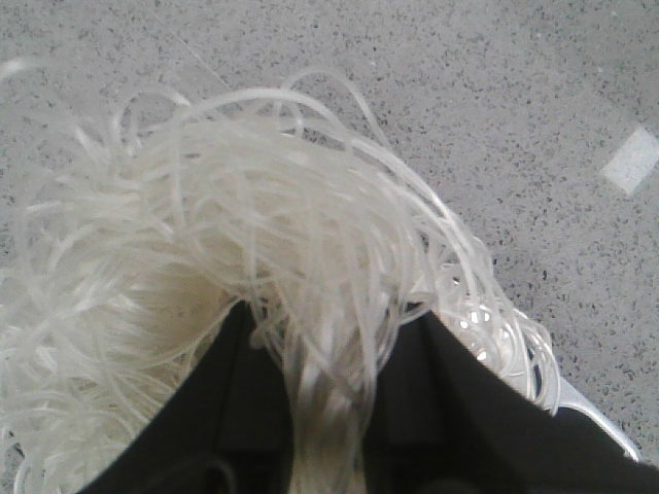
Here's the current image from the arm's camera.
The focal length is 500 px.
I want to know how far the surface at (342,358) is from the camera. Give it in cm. 9.3 centimetres.
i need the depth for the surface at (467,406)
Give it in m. 0.075 metres.
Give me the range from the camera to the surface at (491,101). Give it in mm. 258 millimetres.
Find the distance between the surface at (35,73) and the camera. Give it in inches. 9.2 inches.
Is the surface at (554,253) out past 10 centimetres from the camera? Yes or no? Yes.
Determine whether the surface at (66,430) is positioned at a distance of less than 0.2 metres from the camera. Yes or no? Yes.
